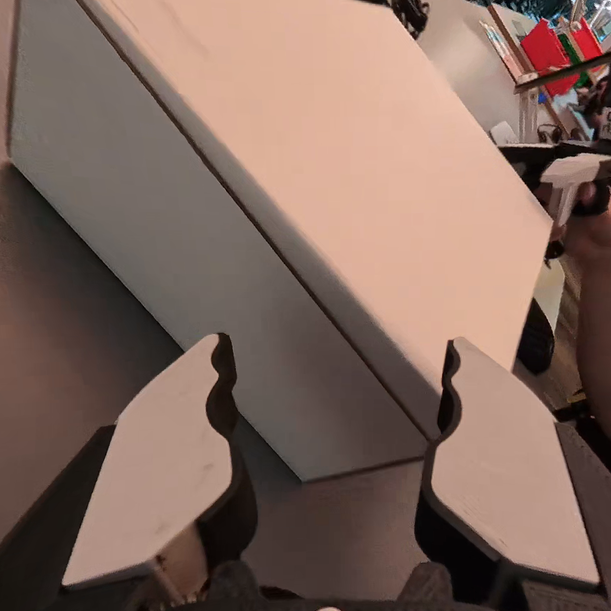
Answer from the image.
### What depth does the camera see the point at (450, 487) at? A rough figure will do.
0.07 metres

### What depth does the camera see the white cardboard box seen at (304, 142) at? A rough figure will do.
0.18 metres

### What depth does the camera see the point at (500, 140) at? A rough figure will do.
0.97 metres

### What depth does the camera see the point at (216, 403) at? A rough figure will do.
0.10 metres

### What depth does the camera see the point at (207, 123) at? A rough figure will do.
0.15 metres

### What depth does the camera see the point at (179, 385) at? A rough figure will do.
0.10 metres

